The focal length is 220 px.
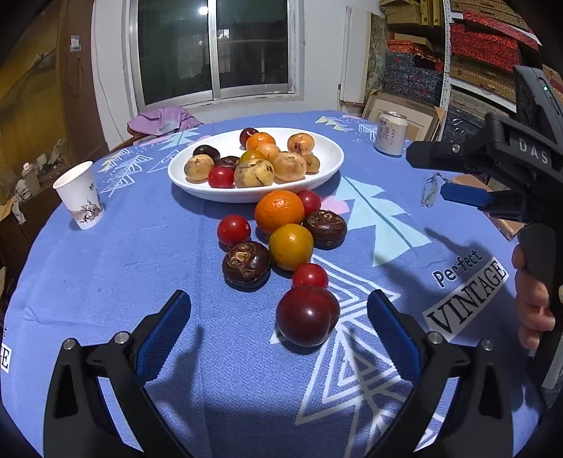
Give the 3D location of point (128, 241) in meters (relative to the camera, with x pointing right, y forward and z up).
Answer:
(-0.173, 0.209, -0.010)

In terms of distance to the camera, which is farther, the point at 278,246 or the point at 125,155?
the point at 125,155

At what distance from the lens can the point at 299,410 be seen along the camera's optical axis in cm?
9.7

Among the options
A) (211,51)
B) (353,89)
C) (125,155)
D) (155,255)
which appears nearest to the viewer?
(155,255)

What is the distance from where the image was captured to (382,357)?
119mm

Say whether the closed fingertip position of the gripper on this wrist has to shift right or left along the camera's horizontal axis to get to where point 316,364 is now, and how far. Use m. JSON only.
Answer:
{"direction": "right", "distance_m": 0.025}

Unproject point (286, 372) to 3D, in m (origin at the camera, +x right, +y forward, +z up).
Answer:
(0.006, 0.118, -0.090)

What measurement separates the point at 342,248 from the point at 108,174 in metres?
0.494

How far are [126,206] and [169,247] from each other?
142 mm

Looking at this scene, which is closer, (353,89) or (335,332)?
(335,332)

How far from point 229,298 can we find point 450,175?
466 millimetres

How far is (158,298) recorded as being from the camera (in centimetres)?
15.7

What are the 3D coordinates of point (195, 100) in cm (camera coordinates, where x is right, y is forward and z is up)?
(-56.8, 120.3, 90.3)

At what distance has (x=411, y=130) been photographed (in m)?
1.037

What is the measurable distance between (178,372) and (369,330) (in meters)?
0.139

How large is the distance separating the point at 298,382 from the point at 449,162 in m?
0.160

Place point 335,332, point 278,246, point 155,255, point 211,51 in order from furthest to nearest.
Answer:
point 211,51 > point 155,255 > point 278,246 > point 335,332

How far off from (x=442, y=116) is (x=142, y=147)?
1.387 metres

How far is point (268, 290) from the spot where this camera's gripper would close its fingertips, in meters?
0.040

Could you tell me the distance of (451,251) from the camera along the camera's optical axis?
7.35 inches

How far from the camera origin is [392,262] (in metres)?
0.183

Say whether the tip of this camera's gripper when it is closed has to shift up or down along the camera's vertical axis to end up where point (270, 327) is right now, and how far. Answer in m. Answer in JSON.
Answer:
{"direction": "down", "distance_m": 0.033}

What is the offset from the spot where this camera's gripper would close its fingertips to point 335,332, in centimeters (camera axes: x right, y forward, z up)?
(4.1, 0.8, -3.6)

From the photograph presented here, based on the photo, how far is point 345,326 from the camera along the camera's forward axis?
0.141 meters

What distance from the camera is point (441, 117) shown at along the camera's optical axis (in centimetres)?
81.6

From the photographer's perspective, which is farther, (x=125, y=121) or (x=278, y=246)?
(x=125, y=121)

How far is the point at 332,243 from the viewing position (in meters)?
0.195
